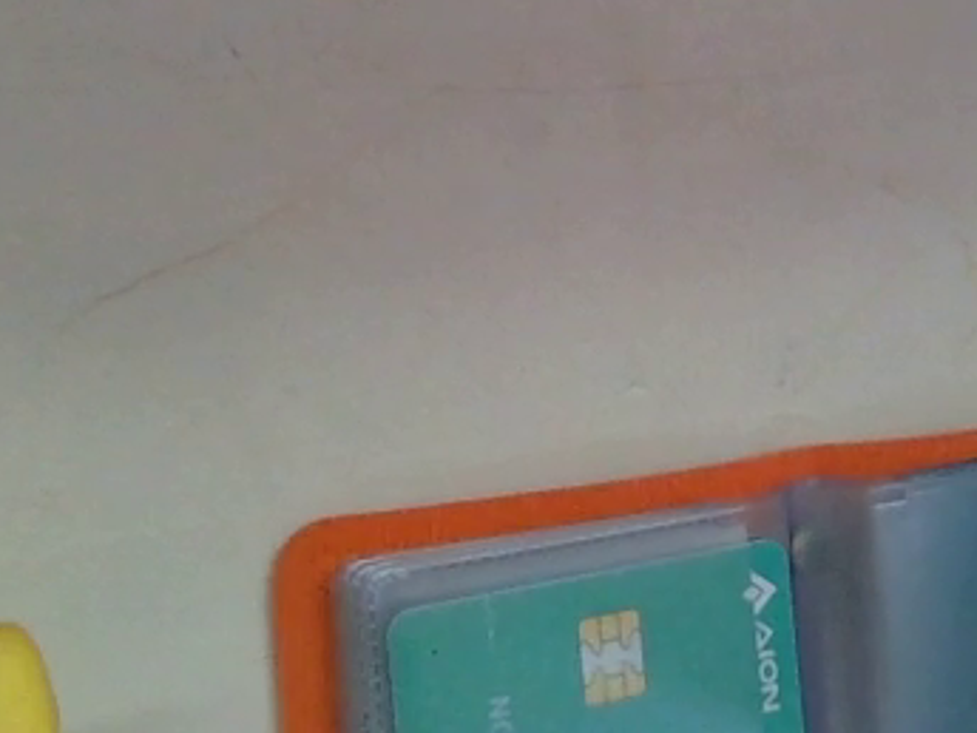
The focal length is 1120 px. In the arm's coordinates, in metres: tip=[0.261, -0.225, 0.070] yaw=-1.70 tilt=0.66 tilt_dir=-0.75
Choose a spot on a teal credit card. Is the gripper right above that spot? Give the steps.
Teal credit card: pixel (600, 731)
Where the gripper would land: (448, 576)
Error right in the image ≈ 0.019 m
Error up in the image ≈ -0.021 m
Image right, in the arm's axes = (cos(yaw), sin(yaw)) = (cos(-1.70), sin(-1.70)) = (-0.129, -0.992)
Image up, in the arm's axes = (-sin(yaw), cos(yaw)) = (0.992, -0.129)
Move = error right × image right + error up × image up = 0.019 × (-0.129, -0.992) + (-0.021) × (0.992, -0.129) = (-0.023, -0.016) m
Goal = tip + move = (0.261, -0.225) + (-0.023, -0.016) = (0.238, -0.241) m
Length of the move = √((-0.023)² + (-0.016)²) = 0.028 m
Lined up (within 0.02 m)? 0.028 ≥ 0.02, so no
